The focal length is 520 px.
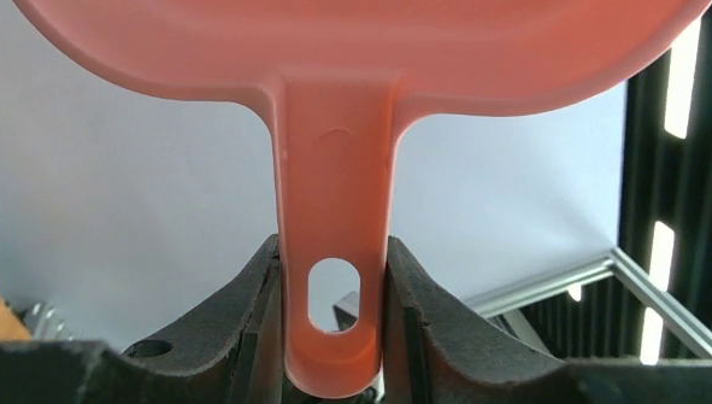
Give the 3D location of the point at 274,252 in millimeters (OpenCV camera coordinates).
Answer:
(-19, 12, 123)

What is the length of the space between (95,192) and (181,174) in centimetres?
11.4

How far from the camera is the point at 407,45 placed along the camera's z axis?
0.381 ft

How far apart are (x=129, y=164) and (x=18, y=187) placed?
0.463 feet

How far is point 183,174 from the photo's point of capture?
701 millimetres

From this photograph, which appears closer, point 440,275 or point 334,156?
point 334,156

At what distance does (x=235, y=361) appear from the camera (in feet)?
0.227

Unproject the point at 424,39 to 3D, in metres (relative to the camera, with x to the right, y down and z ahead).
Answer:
(0.015, -0.037, 0.117)

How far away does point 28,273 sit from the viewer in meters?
0.721

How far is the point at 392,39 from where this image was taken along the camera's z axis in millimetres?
117

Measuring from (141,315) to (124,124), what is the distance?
32.4cm

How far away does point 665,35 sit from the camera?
9.2 cm

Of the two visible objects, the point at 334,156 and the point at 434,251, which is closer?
the point at 334,156

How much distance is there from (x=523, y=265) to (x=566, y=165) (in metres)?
0.210

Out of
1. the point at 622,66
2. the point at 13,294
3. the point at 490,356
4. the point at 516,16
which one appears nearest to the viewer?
the point at 490,356

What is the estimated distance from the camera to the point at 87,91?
0.611m

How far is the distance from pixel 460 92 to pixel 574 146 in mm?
813

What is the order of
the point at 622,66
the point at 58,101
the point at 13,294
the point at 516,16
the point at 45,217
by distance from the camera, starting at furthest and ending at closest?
the point at 13,294 > the point at 45,217 > the point at 58,101 > the point at 516,16 > the point at 622,66

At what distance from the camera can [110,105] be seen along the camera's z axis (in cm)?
62.7

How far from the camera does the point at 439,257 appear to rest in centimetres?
90.3

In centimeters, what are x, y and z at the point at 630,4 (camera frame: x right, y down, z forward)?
(5.4, -3.9, 10.2)

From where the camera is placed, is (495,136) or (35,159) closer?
(35,159)

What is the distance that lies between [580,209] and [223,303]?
928 millimetres
